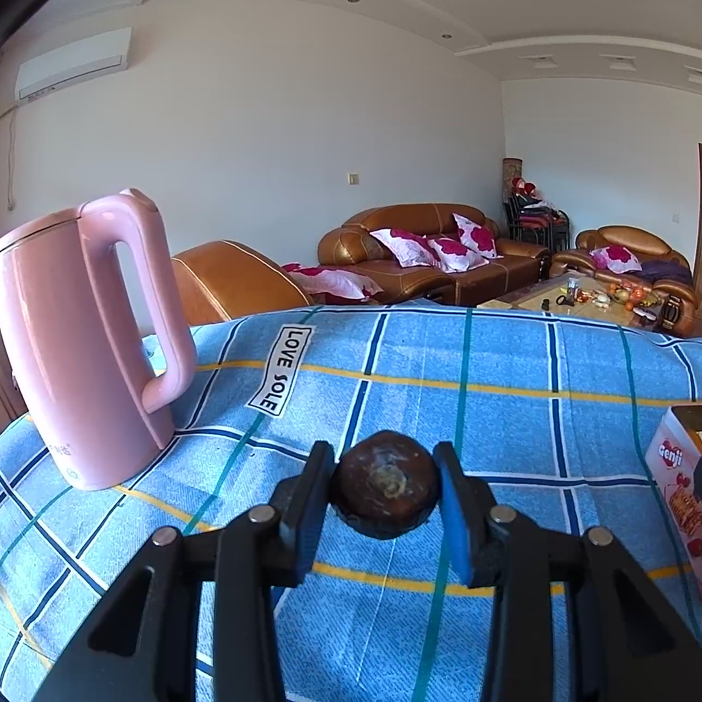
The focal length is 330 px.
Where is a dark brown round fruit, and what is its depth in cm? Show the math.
Position in the image: (384, 492)
Endpoints: (337, 514), (432, 459)
Apparent size = sqrt((432 - 337)**2 + (514 - 459)**2) = 110 px
True size ~ 3.6 cm
Distance = focal length * true size / apparent size = 330 * 3.6 / 110 = 10.8 cm
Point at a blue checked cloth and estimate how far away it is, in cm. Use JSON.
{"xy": [553, 408], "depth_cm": 23.9}
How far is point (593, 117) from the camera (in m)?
2.484
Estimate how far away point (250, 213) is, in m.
1.913
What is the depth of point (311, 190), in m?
2.136
